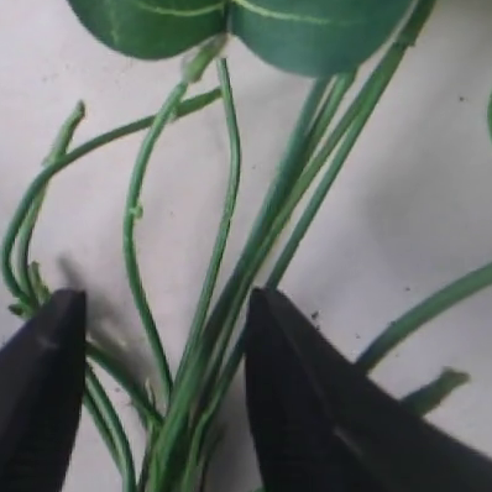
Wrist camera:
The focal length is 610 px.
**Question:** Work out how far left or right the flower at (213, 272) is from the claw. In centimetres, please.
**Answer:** 1.3 cm right

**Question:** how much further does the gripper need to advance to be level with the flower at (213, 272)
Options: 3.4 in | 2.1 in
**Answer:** 2.1 in

